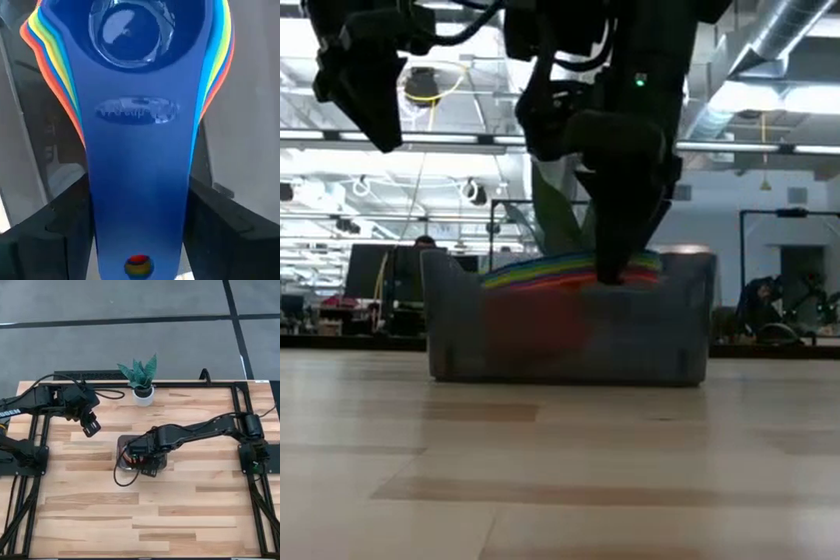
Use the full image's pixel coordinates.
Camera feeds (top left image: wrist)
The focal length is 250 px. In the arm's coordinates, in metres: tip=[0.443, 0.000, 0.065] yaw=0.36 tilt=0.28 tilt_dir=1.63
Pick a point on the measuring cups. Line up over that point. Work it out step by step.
Measuring cups: at (125, 46)
Where the gripper would land: (134, 184)
Offset right in the picture ≈ -0.010 m
Offset up in the picture ≈ 0.048 m
Picture right, in the arm's axes = (cos(yaw), sin(yaw)) = (cos(0.36), sin(0.36)) = (0.936, 0.352)
Picture up, in the arm's axes = (-sin(yaw), cos(yaw)) = (-0.352, 0.936)
Move = offset right * picture right + offset up * picture up = -0.010 * (0.936, 0.352) + 0.048 * (-0.352, 0.936) = (-0.026, 0.041) m
New position = tip + move = (0.443, 0.000) + (-0.026, 0.041) = (0.417, 0.041) m
Length of the move = sqrt((-0.026)^2 + 0.041^2) = 0.049 m
Already lined up (within 0.02 m)? 0.049 >= 0.02, so no
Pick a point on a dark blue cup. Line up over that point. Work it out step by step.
Dark blue cup: at (129, 31)
Where the gripper would land: (134, 184)
Offset right in the picture ≈ -0.008 m
Offset up in the picture ≈ 0.052 m
Picture right, in the arm's axes = (cos(yaw), sin(yaw)) = (cos(0.36), sin(0.36)) = (0.936, 0.352)
Picture up, in the arm's axes = (-sin(yaw), cos(yaw)) = (-0.352, 0.936)
Move = offset right * picture right + offset up * picture up = -0.008 * (0.936, 0.352) + 0.052 * (-0.352, 0.936) = (-0.026, 0.046) m
New position = tip + move = (0.443, 0.000) + (-0.026, 0.046) = (0.417, 0.046) m
Length of the move = sqrt((-0.026)^2 + 0.046^2) = 0.053 m
Already lined up (within 0.02 m)? 0.053 >= 0.02, so no
